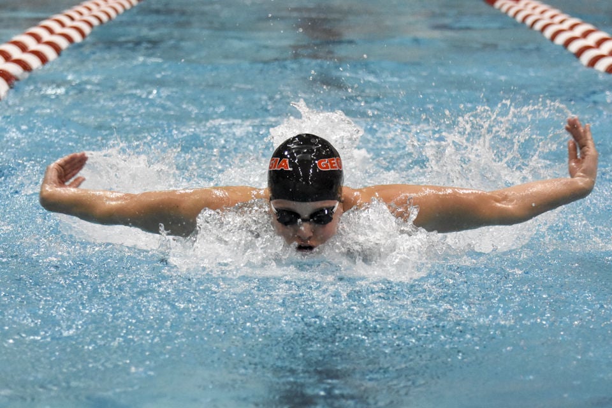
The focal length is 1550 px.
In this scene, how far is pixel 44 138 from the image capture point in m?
9.22

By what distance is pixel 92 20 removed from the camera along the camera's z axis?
51.0 feet

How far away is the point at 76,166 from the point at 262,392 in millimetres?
2239

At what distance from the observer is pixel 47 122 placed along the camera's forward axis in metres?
9.76

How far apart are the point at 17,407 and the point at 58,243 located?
2056 millimetres

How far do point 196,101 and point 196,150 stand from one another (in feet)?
6.15

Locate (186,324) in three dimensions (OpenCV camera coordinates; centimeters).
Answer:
(-40, 40, 521)

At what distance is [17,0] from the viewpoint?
61.3 feet

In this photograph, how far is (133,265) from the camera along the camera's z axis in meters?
5.99

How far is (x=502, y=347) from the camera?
4.95 m

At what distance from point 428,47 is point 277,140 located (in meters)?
5.47

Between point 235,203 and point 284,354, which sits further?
point 235,203

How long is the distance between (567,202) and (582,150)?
0.39 metres

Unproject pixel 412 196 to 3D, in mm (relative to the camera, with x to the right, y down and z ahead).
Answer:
(399, -28, 5836)

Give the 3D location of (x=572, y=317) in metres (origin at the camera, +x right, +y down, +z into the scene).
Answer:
(0.91, 0.39, 5.29)

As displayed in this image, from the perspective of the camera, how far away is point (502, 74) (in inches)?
471

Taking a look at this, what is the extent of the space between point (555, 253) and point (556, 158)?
2340 millimetres

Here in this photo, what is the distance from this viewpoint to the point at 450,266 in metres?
5.98

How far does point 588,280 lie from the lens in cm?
583

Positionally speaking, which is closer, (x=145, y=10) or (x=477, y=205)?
(x=477, y=205)

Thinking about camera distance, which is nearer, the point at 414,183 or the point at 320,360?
the point at 320,360

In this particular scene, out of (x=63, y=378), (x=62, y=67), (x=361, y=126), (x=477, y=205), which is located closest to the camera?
(x=63, y=378)

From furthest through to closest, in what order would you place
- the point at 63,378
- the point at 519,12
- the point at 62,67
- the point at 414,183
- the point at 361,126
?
1. the point at 519,12
2. the point at 62,67
3. the point at 361,126
4. the point at 414,183
5. the point at 63,378
